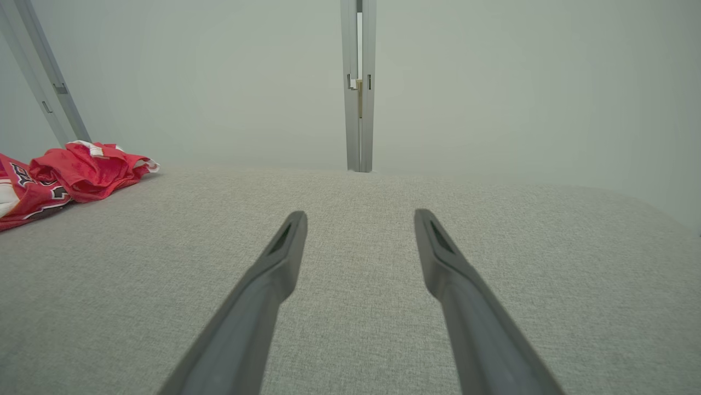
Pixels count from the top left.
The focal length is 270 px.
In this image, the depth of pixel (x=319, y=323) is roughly 8.6 in.
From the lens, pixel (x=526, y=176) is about 27.9 in away.
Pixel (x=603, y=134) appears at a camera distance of 24.5 in.
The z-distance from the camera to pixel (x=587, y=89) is 23.2 in.
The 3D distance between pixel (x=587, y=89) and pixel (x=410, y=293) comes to 26.7 in.
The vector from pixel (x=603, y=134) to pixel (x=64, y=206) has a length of 42.5 in.
